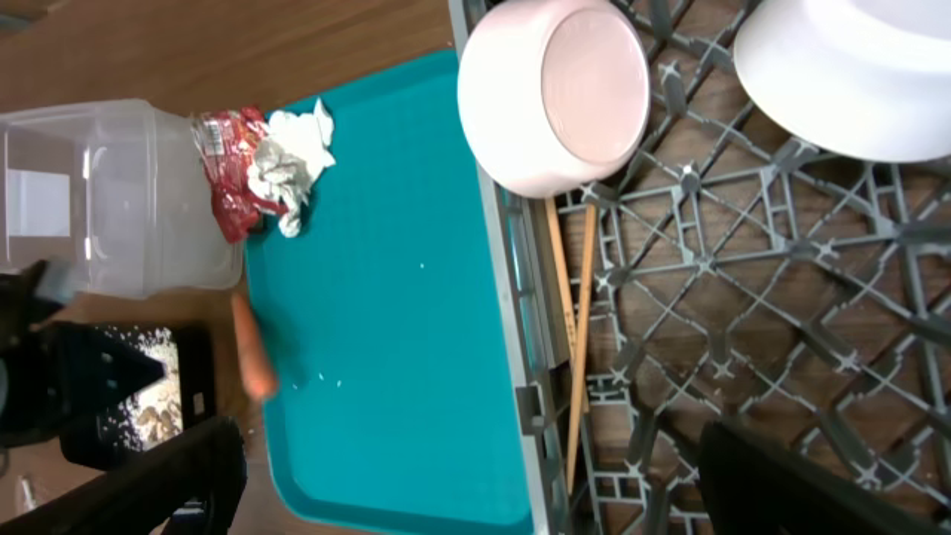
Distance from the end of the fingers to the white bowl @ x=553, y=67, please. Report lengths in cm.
20.2 centimetres
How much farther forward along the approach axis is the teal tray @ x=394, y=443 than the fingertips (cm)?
26.4 centimetres
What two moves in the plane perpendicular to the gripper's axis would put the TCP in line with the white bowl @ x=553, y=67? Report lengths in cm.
4.0 centimetres right, then 6.1 centimetres up
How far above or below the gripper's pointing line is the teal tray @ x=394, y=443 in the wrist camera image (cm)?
26.4 centimetres down
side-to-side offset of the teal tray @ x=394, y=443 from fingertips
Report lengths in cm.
7.3 centimetres left
